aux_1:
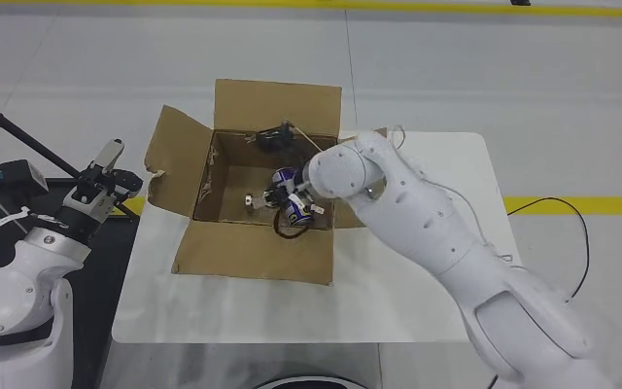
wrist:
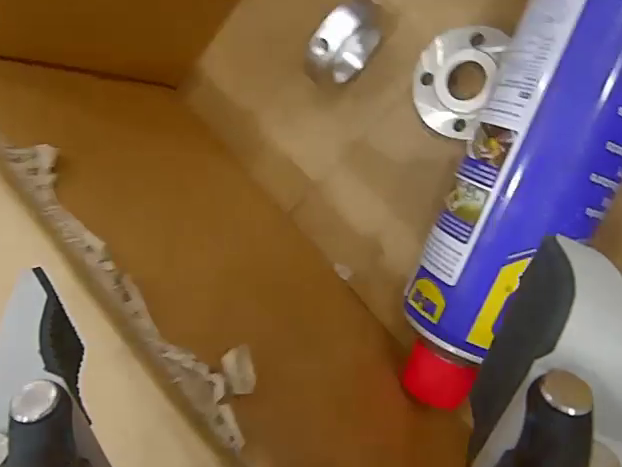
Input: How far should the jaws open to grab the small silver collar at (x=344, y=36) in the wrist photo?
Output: 3.2 cm
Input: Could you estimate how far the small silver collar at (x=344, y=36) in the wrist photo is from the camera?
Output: 25.3 cm
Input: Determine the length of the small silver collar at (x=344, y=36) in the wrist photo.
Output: 4.9 cm
